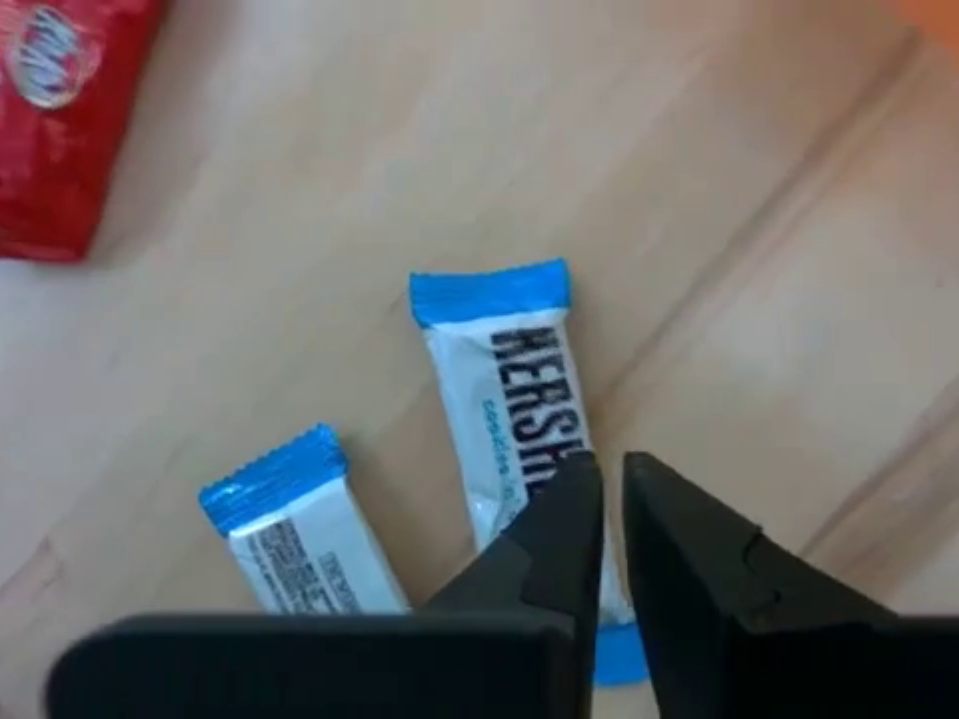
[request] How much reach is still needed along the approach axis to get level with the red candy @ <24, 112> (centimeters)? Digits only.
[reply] 5.0
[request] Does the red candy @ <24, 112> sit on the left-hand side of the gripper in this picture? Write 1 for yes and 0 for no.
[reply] 1
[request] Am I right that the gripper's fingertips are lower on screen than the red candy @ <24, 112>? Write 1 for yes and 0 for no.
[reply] 1
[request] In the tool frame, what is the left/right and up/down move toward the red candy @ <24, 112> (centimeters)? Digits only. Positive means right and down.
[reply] -12.3, -5.9
